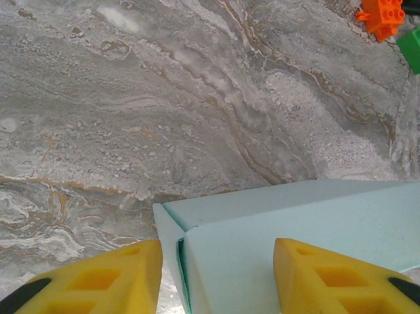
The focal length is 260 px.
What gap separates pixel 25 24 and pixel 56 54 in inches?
1.14

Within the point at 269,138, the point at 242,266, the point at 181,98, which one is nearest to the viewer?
the point at 242,266

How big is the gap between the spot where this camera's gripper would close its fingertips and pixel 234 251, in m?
0.009

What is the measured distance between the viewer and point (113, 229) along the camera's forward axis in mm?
191

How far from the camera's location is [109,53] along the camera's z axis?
0.201m

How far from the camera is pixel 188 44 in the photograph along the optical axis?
0.221m

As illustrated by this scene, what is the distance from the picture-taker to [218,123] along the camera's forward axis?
0.733 ft

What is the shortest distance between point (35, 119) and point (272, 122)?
19.0 cm

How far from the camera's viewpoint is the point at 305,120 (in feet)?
0.824

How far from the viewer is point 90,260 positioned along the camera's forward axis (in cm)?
7.3

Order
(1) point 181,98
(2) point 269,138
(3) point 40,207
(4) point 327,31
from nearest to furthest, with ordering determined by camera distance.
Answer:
(3) point 40,207 < (1) point 181,98 < (2) point 269,138 < (4) point 327,31

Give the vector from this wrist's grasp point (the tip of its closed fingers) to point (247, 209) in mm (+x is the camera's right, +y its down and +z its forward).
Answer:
(16, -9, 37)

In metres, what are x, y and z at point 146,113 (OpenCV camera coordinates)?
(-0.053, -0.036, 0.206)

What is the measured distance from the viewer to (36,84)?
0.603 ft

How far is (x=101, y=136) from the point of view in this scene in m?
0.194

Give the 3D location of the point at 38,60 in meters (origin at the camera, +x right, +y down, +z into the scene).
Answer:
(-0.128, -0.071, 0.185)

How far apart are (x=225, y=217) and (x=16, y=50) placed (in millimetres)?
191

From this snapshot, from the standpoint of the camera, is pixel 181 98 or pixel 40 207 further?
pixel 181 98

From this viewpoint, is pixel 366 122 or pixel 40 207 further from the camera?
pixel 366 122

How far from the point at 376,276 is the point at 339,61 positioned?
10.34 inches

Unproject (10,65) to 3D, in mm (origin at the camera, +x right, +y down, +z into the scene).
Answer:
(-143, -65, 180)

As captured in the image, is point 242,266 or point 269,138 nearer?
point 242,266

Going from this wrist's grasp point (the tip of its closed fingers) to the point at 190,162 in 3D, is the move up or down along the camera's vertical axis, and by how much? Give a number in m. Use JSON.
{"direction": "up", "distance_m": 0.031}

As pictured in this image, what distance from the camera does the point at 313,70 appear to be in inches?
10.20

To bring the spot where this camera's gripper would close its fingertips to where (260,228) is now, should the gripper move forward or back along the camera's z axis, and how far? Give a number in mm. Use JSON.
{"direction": "forward", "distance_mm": 17}

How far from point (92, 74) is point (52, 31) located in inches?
1.64

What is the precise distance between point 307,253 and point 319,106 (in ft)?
0.694
